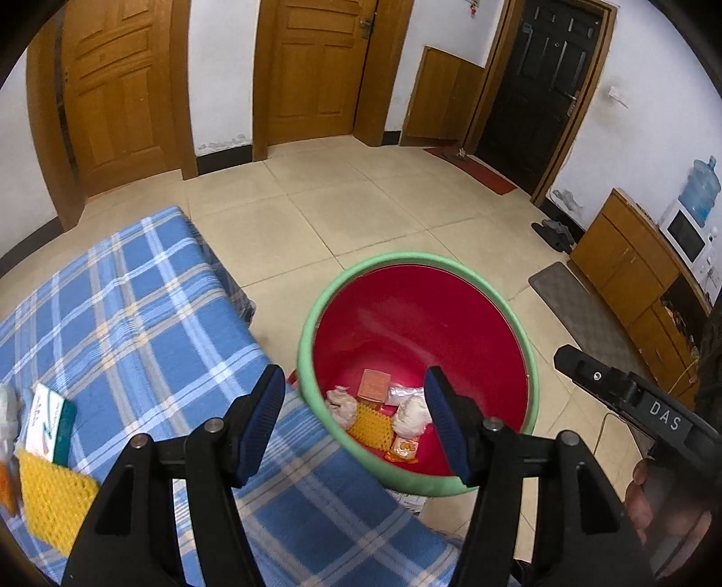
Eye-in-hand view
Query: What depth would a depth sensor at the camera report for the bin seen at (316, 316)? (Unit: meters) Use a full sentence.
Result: The estimated depth of the bin seen at (316, 316) from the camera is 0.242 m.
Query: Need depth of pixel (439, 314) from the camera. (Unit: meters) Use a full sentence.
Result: The z-distance from the camera to pixel (439, 314) is 0.347 m.
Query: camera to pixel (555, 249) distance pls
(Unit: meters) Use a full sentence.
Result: The distance between the lens and pixel (555, 249) is 1.447 m.
